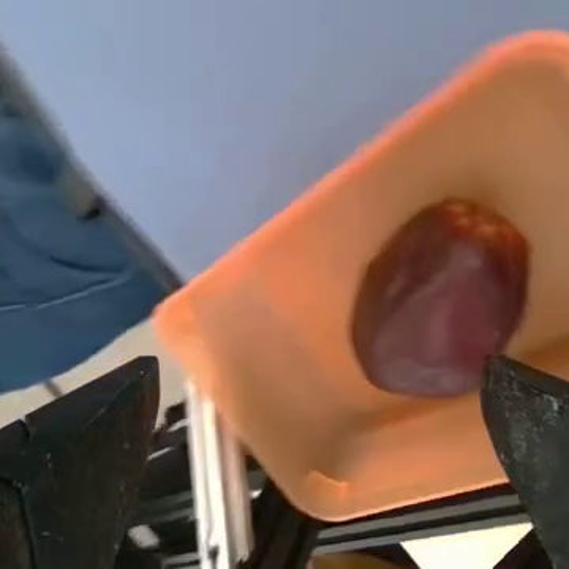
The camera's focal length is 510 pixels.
width (the dark red fruit) = 0.057 meters.
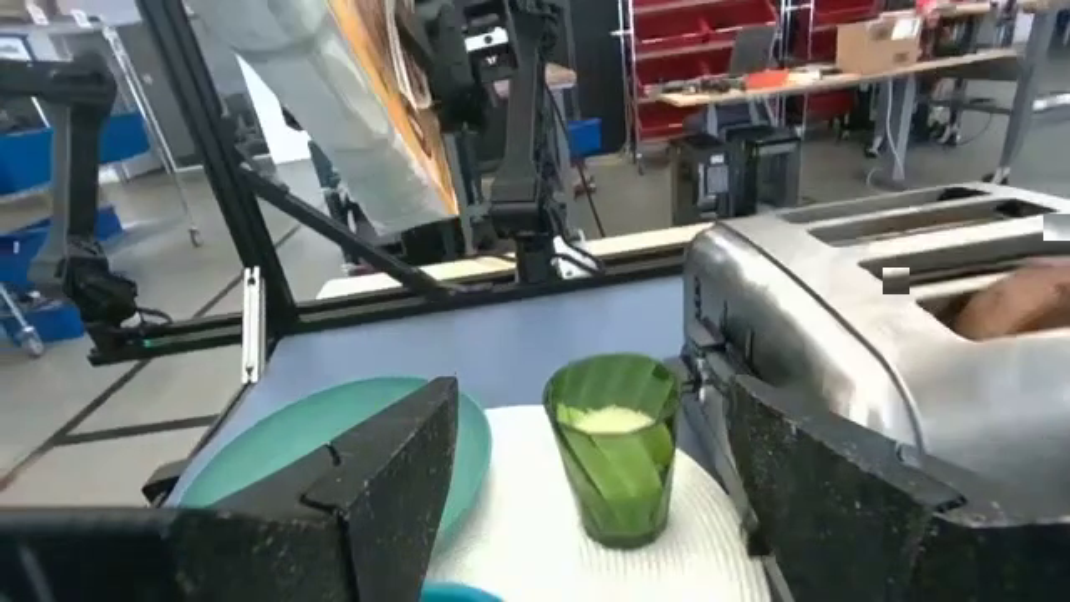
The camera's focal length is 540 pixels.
width (the small yellow-green cup) = 0.071 meters.
